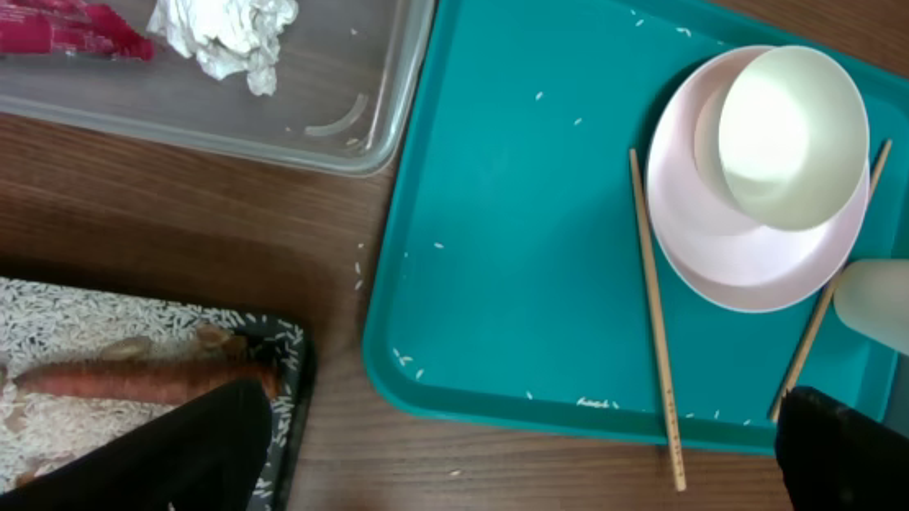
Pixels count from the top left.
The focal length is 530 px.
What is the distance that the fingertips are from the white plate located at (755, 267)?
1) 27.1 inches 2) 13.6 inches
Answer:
2
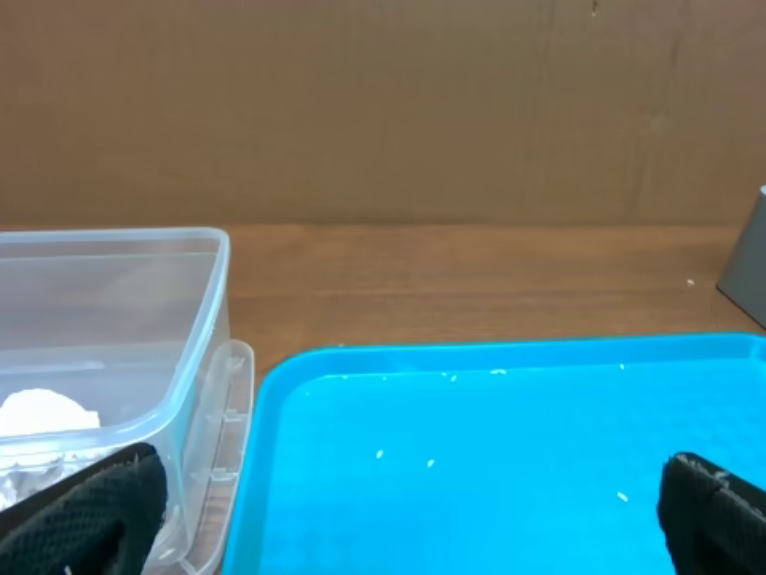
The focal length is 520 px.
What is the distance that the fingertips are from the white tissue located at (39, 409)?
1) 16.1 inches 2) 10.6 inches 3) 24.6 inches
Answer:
2
